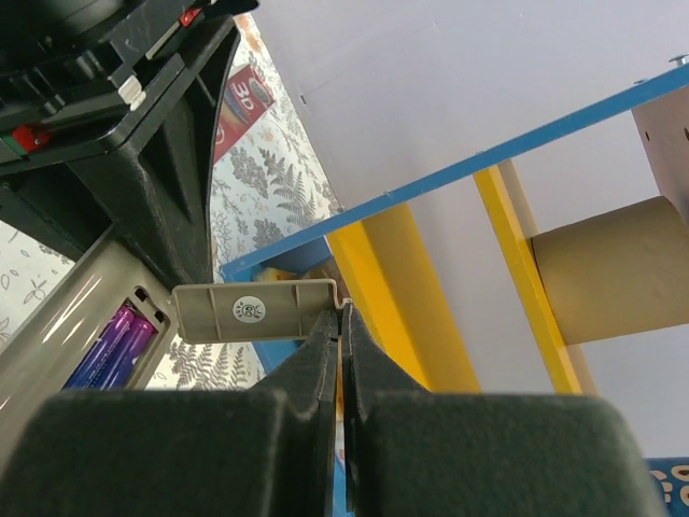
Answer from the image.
point (524, 203) z-depth (inches): 16
camera depth of point (331, 80) (inches): 26
depth to point (593, 368) (inches): 25
distance from camera to point (497, 389) (inches): 29
